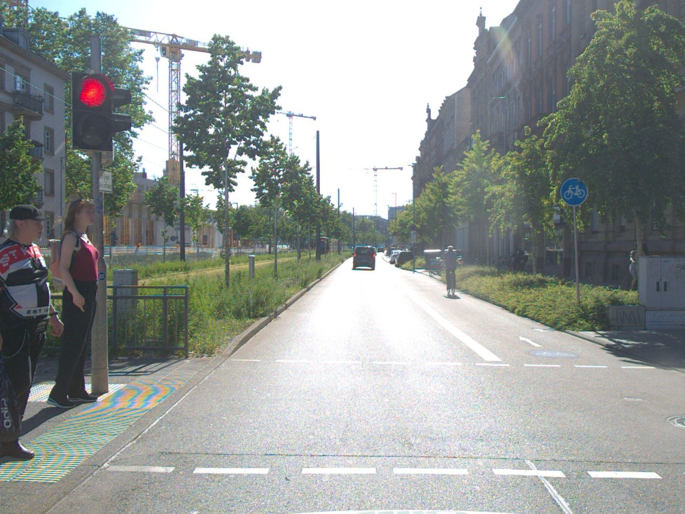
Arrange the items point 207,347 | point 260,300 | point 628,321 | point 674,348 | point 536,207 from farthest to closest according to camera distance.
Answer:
point 536,207 → point 260,300 → point 628,321 → point 674,348 → point 207,347

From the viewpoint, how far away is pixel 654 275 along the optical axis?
47.1ft

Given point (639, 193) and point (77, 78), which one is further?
point (639, 193)

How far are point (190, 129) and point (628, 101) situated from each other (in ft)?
32.4

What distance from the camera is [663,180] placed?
15.1 m

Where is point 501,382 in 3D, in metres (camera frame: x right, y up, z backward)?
(1.90, -1.43, -8.24)

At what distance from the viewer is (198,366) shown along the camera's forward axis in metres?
8.98

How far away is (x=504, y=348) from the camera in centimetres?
1122

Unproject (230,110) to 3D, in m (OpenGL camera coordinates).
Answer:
(-2.64, 3.28, -16.48)

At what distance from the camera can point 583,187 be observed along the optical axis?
15196 mm

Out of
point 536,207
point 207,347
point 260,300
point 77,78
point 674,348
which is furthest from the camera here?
point 536,207

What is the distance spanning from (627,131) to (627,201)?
1.46 meters

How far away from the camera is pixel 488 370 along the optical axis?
9055 mm

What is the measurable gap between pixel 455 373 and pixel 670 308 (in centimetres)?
767

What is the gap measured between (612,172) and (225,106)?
9.02 m

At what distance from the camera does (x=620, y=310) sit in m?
14.4

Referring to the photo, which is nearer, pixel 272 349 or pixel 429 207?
pixel 272 349

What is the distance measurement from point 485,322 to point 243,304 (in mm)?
5441

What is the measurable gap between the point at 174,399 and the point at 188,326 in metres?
2.80

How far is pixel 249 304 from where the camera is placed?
1496 cm

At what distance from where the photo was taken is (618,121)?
1484cm

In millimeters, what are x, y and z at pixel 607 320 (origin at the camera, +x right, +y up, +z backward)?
(5585, -1288, -14428)
